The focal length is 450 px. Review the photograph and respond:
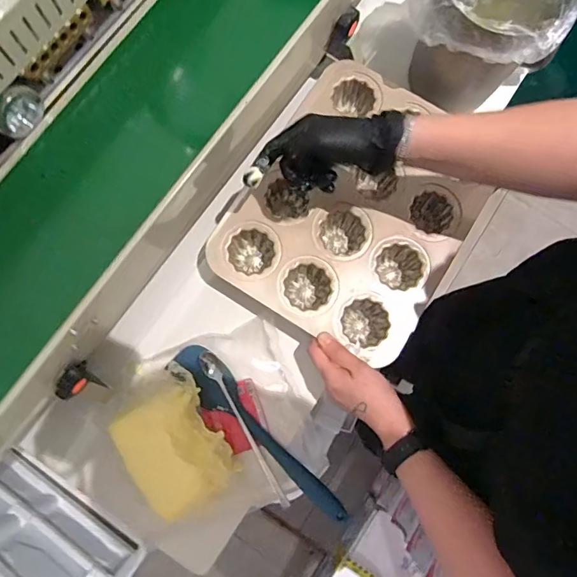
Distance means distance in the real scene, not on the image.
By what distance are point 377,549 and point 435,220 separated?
3.071 feet

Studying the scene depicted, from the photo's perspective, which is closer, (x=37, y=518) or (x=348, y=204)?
(x=348, y=204)

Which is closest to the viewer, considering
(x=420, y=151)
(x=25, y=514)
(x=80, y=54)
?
(x=420, y=151)

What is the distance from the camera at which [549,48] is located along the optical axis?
0.448 meters

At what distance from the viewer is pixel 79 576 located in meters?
0.594

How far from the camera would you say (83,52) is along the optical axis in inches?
18.05

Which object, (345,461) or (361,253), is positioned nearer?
(361,253)

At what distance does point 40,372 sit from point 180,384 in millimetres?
139

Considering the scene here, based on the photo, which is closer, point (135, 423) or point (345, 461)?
point (135, 423)

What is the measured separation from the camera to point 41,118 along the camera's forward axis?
43.5 centimetres

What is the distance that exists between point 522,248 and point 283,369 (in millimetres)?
957

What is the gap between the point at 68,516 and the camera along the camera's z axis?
0.701 meters

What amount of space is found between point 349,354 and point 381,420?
0.245 feet

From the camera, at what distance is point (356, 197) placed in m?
0.546

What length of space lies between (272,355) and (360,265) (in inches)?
5.97

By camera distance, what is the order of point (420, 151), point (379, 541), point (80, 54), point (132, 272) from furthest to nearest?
point (379, 541) > point (132, 272) > point (80, 54) > point (420, 151)

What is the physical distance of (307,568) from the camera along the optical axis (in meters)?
1.197

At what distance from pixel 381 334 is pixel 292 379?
0.394ft

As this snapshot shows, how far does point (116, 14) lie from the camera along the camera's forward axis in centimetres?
46.1

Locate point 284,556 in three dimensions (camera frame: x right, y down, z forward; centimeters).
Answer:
(-1.0, 72.8, 121.7)

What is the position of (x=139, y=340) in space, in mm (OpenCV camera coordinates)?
(-203, 71, 609)

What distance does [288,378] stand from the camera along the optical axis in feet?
1.782

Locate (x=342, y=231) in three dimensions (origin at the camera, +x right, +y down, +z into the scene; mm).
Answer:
(69, -73, 575)
